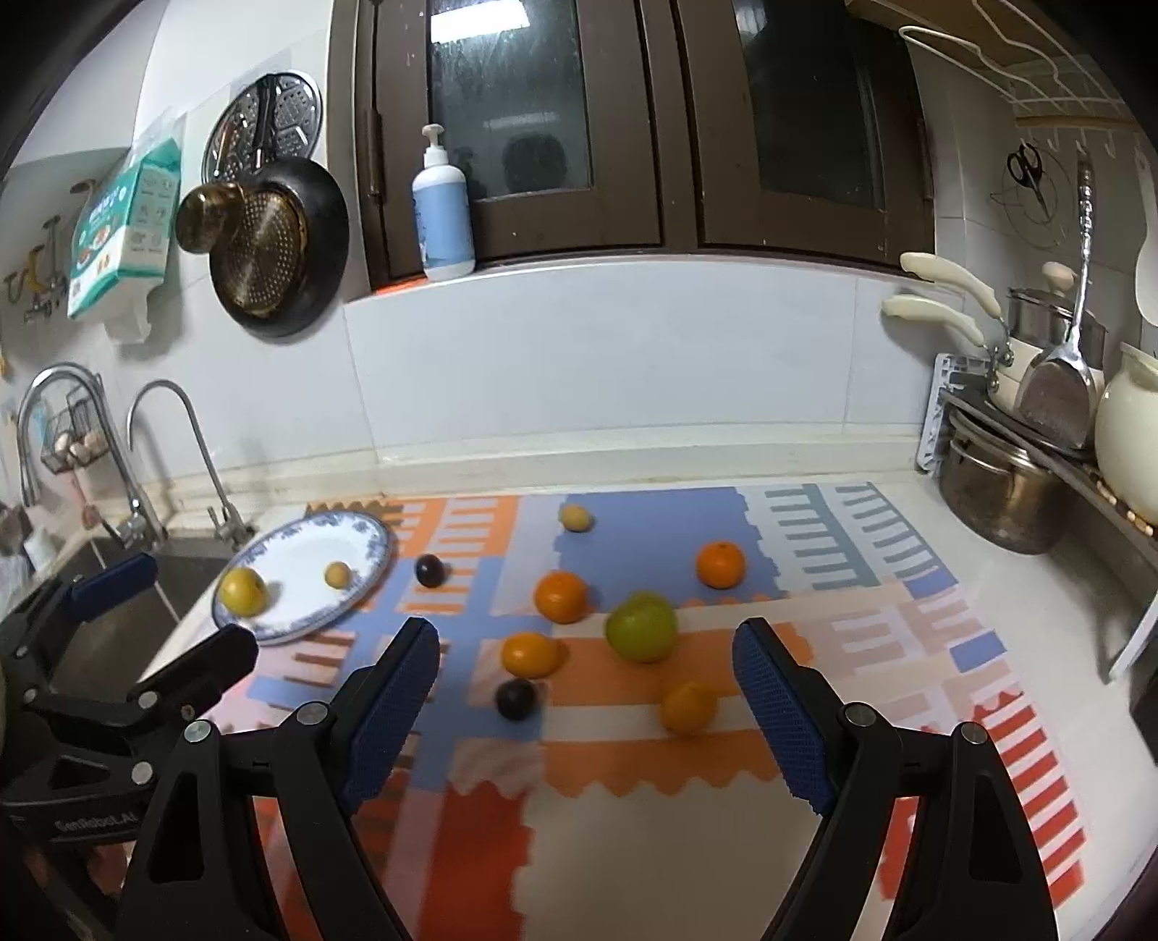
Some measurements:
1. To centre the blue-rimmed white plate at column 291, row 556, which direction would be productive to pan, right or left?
left
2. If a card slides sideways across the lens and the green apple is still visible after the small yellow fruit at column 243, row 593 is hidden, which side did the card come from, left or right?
left
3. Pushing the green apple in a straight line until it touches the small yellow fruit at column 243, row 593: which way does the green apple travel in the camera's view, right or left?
left
